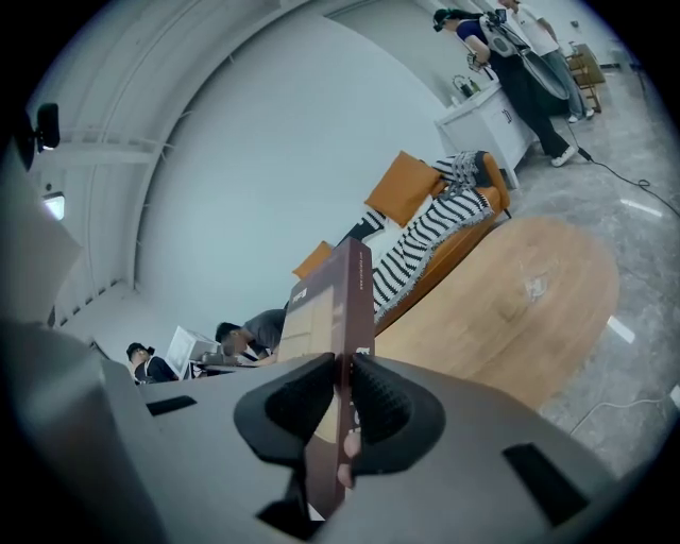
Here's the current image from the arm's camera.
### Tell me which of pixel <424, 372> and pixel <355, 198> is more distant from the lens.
Pixel <355, 198>

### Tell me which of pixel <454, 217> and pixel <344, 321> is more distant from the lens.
Pixel <454, 217>

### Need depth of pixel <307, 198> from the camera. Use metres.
1.317 m

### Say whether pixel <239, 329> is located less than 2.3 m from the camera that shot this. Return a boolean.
True

